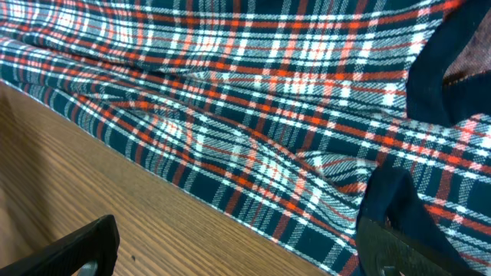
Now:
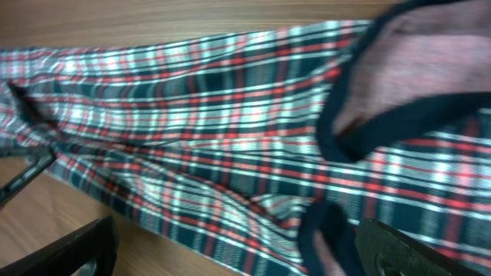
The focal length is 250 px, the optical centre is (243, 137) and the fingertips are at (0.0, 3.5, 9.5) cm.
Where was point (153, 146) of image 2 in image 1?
[170, 74]
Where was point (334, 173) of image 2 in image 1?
[407, 137]
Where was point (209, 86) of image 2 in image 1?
[257, 6]
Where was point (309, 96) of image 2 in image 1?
[404, 35]
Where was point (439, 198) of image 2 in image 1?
out of view
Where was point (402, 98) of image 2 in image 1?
out of view
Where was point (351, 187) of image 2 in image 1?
[425, 156]
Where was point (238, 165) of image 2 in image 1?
[281, 112]
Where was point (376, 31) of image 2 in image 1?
out of view
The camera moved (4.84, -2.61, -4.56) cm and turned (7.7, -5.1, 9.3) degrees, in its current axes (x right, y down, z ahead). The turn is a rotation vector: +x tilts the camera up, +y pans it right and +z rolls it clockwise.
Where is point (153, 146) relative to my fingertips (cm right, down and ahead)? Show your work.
In image 1: (170, 74)
Lens distortion: small
Without the rotation = (170, 74) rotated by (-7.7, 5.1, -9.3) degrees = (189, 120)
Parallax in x = 189 − 153 = 36 px
Pixels from centre = 189 − 243 = -54 px
Depth = (focal length × move right − pixels from centre × move ahead) / parallax = (250 × 4.84 − (-54) × (-4.56)) / 36 = (1210 − 246.24) / 36 = 963.76 / 36 = 26.8 cm
Right of the camera = (x − centre x) × depth / focal length = (153 − 243) × 26.8 / 250 = -9.6 cm
Down from the camera = (y − centre y) × depth / focal length = (146 − 137) × 26.8 / 250 = 1.0 cm
From the fingertips = (right, down, depth) − fingertips = (-9.6, 1.0, 26.8) − (0.0, 3.5, 9.5) = (-9.6, -2.5, 17.3) cm
Between the fingers? no
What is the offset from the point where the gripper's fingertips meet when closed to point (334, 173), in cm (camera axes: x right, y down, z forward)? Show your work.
In image 1: (407, 137)
Lens distortion: small
Without the rotation = (407, 137) rotated by (-7.7, 5.1, -9.3) degrees = (442, 141)
Parallax in x = 442 − 334 = 108 px
Pixels from centre = 442 − 243 = 199 px
Depth = (focal length × move right − pixels from centre × move ahead) / parallax = (250 × 4.84 − 199 × (-4.56)) / 108 = (1210 − (-907.44)) / 108 = 2117.44 / 108 = 19.6 cm
Right of the camera ≈ 7.3 cm
Down from the camera ≈ 2.9 cm
From the fingertips = (right, down, depth) − fingertips = (7.3, 2.9, 19.6) − (0.0, 3.5, 9.5) = (7.3, -0.6, 10.1) cm
Between the fingers? no
